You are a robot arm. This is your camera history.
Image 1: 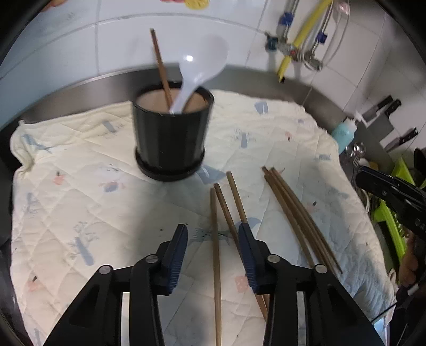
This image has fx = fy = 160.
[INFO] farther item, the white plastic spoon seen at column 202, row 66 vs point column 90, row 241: The white plastic spoon seen at column 202, row 66
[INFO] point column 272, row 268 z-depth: 7.1 centimetres
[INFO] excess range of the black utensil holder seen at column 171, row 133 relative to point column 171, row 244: 7.5 centimetres
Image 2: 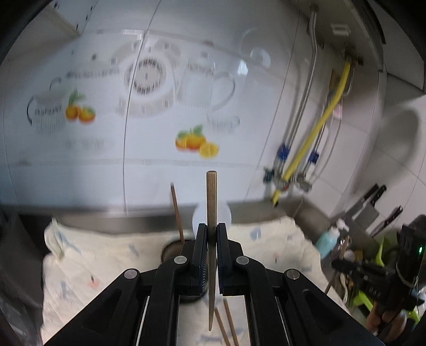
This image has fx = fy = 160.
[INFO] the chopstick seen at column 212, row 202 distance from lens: 11.2 centimetres
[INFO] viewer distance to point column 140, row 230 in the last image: 35.0 centimetres
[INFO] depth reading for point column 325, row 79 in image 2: 36.2 centimetres
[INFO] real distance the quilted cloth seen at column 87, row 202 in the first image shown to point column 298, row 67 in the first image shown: 63.5 centimetres
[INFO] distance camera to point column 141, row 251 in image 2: 35.7 centimetres
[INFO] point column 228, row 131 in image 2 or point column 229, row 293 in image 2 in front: Point column 229, row 293 in image 2
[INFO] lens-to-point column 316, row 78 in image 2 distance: 35.0 centimetres
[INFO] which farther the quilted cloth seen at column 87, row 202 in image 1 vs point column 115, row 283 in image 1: The quilted cloth seen at column 87, row 202 in image 1
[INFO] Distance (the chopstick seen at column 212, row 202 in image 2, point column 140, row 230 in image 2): 30.8 centimetres
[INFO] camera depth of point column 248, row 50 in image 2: 25.2 centimetres
